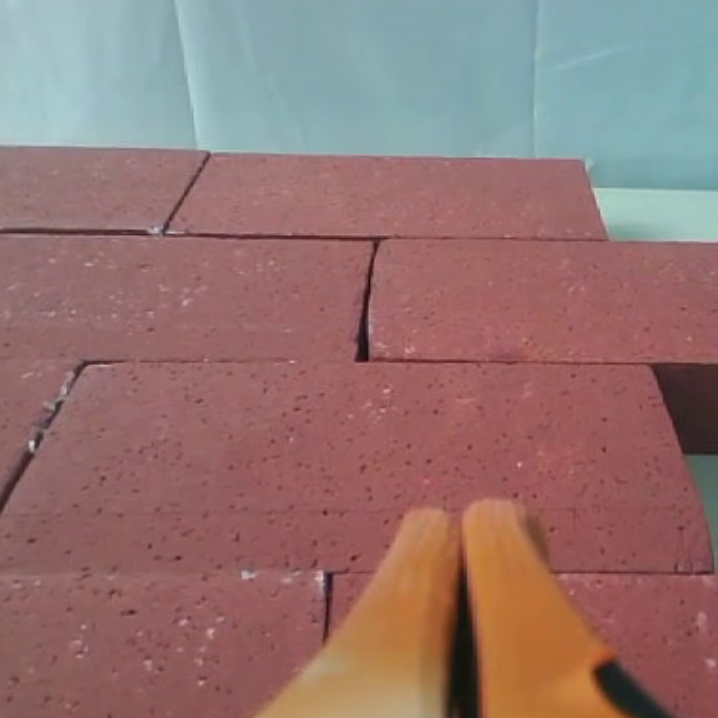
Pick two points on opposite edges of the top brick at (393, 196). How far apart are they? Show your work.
Real span ≈ 23.3 cm
Opposite edges: (191, 194), (593, 198)
Apparent span = √((593 - 191)² + (198 - 194)²) = 402 px
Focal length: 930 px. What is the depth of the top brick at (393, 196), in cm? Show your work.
Depth = focal length · real span / apparent span = 930 · 23.3 / 402 = 53.9 cm
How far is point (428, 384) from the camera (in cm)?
38.3
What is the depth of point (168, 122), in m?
0.680
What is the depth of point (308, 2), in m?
0.629
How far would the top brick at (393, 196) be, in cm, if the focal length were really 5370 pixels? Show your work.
Depth = focal length · real span / apparent span = 5370 · 23.3 / 402 = 311.2 cm
